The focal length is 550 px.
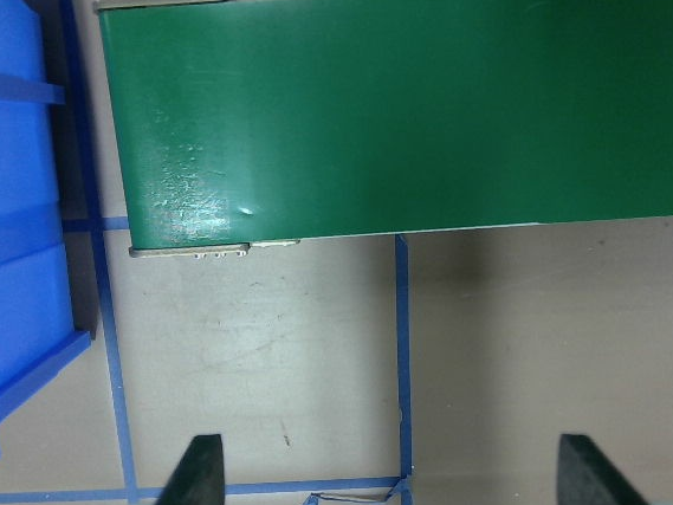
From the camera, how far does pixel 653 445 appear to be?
471 mm

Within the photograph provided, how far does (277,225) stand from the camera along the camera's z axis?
1.193ft

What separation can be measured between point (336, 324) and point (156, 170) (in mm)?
187

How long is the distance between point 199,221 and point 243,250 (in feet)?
0.111

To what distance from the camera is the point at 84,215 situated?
17.14 inches

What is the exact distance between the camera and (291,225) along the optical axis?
1.192ft

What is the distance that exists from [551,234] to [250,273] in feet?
0.801

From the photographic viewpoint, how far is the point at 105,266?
444mm

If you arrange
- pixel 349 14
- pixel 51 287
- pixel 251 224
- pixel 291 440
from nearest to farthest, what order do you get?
1. pixel 349 14
2. pixel 251 224
3. pixel 51 287
4. pixel 291 440

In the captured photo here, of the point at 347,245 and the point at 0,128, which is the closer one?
the point at 0,128

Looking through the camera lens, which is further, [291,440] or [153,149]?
[291,440]

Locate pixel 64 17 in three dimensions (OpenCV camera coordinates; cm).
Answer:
(-19.9, -17.2, 40.5)

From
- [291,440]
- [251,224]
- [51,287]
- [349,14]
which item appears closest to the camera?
[349,14]

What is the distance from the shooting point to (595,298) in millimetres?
445

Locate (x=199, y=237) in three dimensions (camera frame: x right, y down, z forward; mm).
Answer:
(-91, -10, 366)

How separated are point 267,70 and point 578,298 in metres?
0.303

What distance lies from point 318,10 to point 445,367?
0.293 meters

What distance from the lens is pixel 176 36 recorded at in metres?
0.341

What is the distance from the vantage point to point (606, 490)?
0.382 ft

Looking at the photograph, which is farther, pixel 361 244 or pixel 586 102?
pixel 361 244

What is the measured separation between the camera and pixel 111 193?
1.416 ft

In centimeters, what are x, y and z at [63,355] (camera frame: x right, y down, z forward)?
(-20.2, 7.6, 41.2)

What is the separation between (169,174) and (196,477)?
26.7 centimetres
